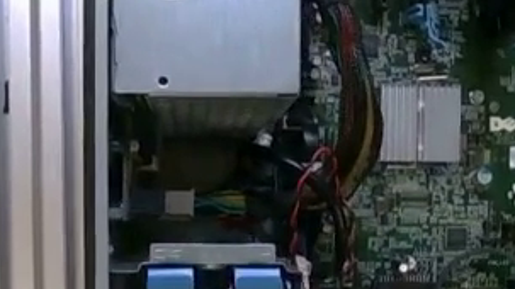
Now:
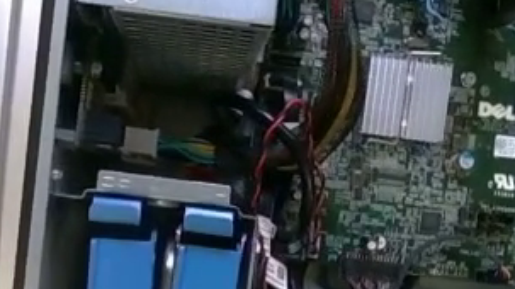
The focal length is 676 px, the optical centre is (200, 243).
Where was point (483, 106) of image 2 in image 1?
[494, 121]
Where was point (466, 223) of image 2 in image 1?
[491, 235]
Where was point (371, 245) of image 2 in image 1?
[403, 267]
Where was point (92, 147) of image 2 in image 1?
[136, 217]
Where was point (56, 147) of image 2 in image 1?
[110, 227]
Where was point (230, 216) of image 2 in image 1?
[277, 273]
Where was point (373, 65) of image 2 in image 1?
[384, 95]
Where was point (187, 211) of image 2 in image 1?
[237, 273]
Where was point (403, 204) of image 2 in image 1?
[428, 224]
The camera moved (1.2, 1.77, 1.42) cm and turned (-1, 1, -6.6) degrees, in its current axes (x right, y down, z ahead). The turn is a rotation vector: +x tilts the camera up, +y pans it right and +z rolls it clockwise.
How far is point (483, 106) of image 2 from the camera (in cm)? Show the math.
Match in image 1: (494, 121)
Lens distortion: small
Without the rotation = (494, 121) rotated by (1, -1, 6.6) degrees = (494, 144)
Disparity in y = 144 - 106 = 38 px
Pixels from centre = 144 - 243 = -99 px
Depth = (focal length × move down - pixels from centre × move ahead) / disparity = (676 × 1.77 - (-99) × 1.42) / 38 = (1196.52 - (-140.58)) / 38 = 1337.1 / 38 = 35.2 cm
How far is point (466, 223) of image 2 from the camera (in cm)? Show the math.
Match in image 1: (491, 235)
Lens distortion: small
Without the rotation = (491, 235) rotated by (1, -1, 6.6) degrees = (477, 256)
Disparity in y = 256 - 223 = 33 px
Pixels from centre = 256 - 243 = 13 px
Depth = (focal length × move down - pixels from centre × move ahead) / disparity = (676 × 1.77 - 13 × 1.42) / 33 = (1196.52 - 18.46) / 33 = 1178.06 / 33 = 35.7 cm
